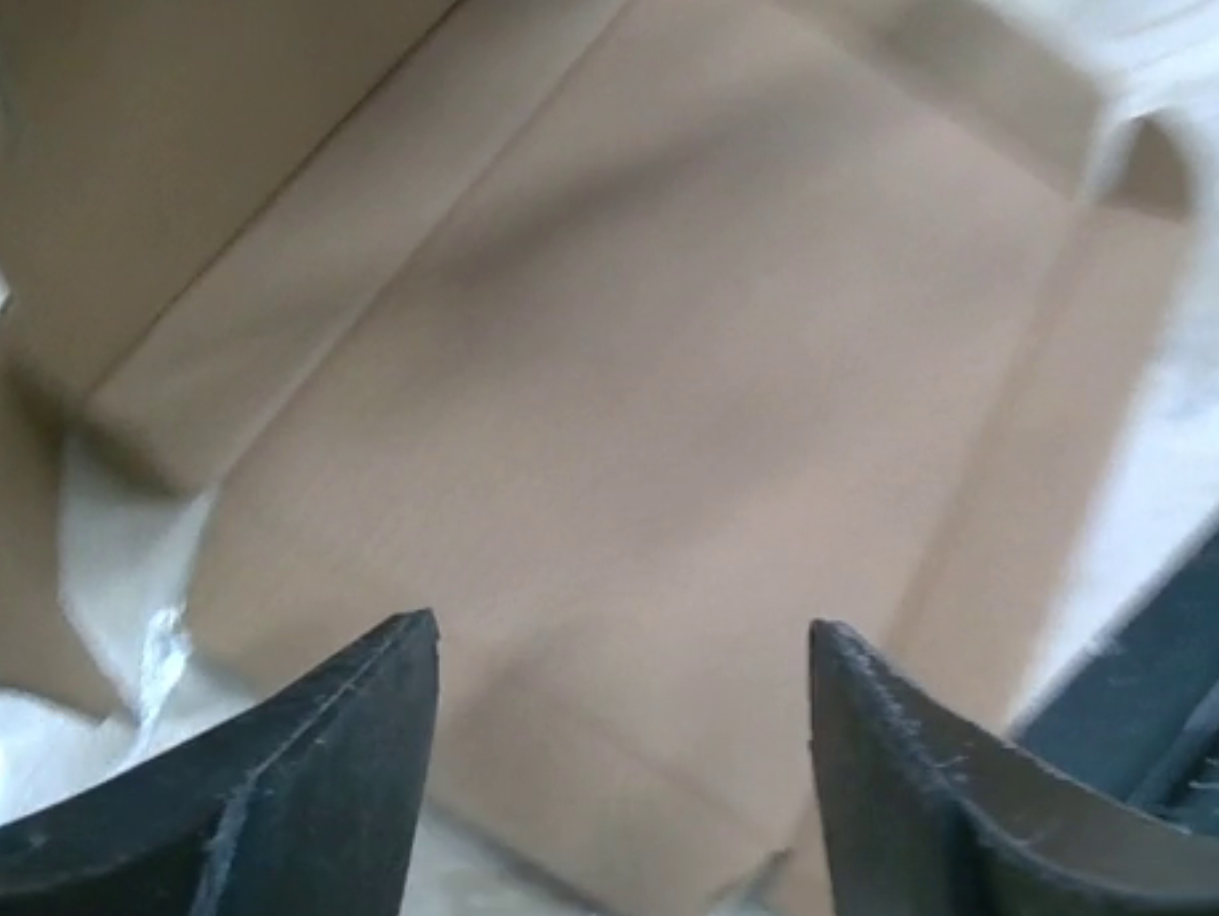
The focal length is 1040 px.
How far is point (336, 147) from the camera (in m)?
0.228
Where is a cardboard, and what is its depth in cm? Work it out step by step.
Pixel: (770, 344)
Edge pixels: (329, 147), (1040, 616)
Size in pixels = √((1040 − 329)² + (616 − 147)²) = 852 px
Actual size ≈ 19.8 cm
Depth = focal length × actual size / size in pixels = 1040 × 19.8 / 852 = 24.2 cm
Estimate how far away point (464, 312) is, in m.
0.226
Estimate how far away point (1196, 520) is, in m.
0.276
